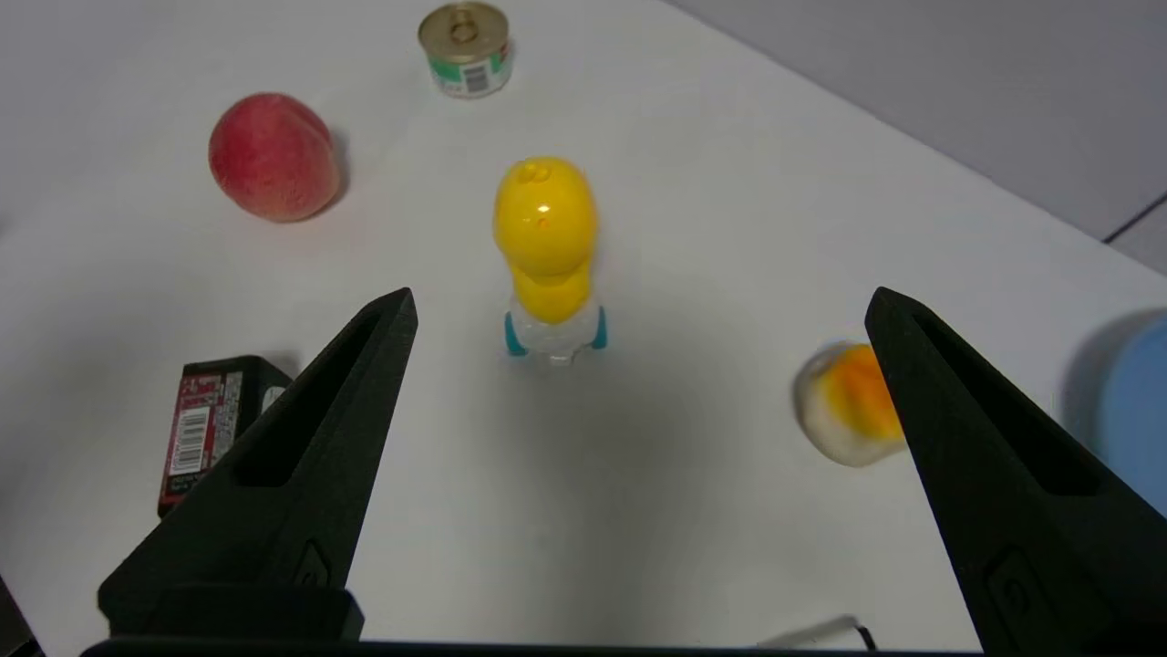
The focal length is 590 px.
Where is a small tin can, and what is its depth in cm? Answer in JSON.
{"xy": [463, 33], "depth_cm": 43.2}
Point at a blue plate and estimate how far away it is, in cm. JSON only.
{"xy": [1132, 413], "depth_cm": 32.5}
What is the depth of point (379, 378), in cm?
10.0
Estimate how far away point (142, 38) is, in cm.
48.5
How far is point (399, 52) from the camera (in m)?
0.476
